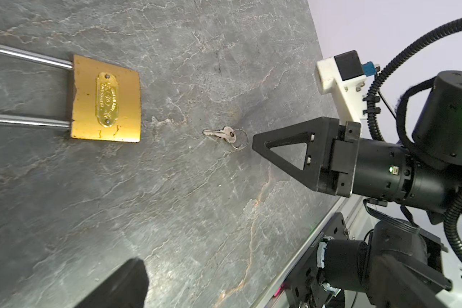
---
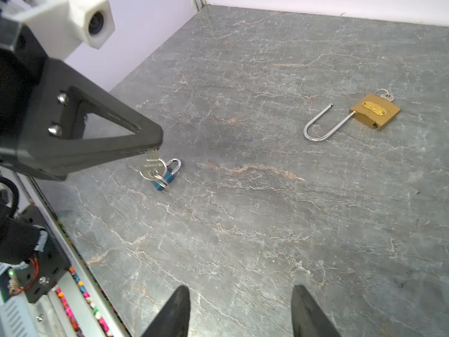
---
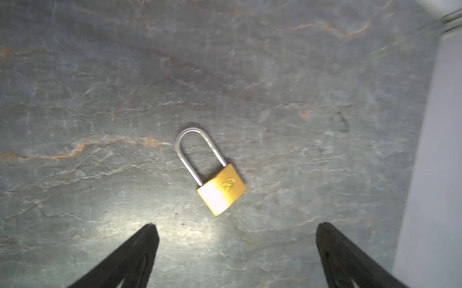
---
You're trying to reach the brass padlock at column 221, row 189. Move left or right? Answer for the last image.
left
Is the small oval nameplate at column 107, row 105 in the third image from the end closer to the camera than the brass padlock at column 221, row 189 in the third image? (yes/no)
Yes.
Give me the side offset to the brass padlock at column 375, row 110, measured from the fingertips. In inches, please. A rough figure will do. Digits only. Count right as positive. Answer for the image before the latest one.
+8
